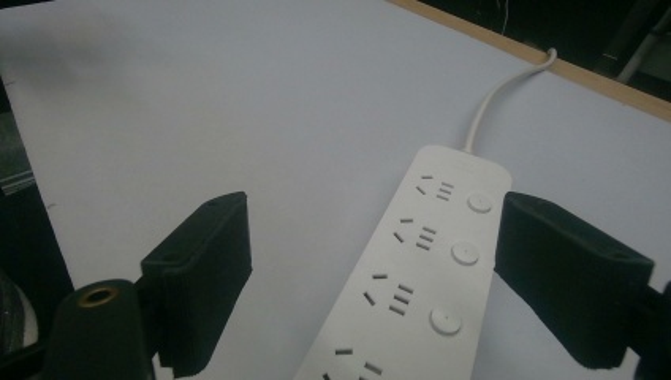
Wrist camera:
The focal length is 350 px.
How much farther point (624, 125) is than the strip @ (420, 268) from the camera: 16.0 cm.
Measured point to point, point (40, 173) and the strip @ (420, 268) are 27.8 cm apart.
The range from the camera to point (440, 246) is 19.0 cm.
